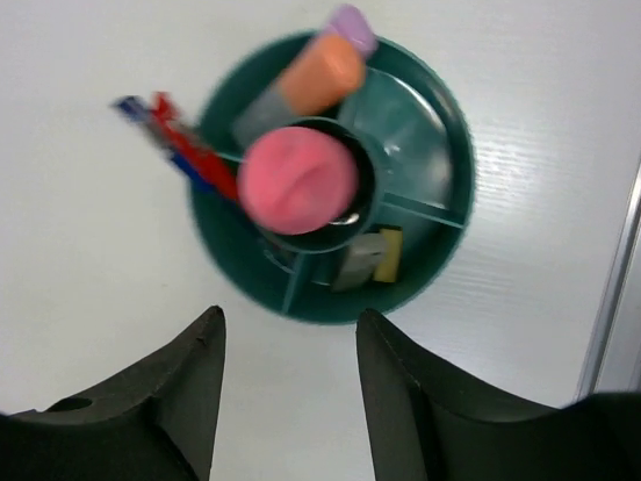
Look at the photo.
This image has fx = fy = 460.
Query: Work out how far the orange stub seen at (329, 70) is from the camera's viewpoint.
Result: around 18.0cm
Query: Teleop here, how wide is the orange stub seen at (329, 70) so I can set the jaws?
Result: around 2.5cm
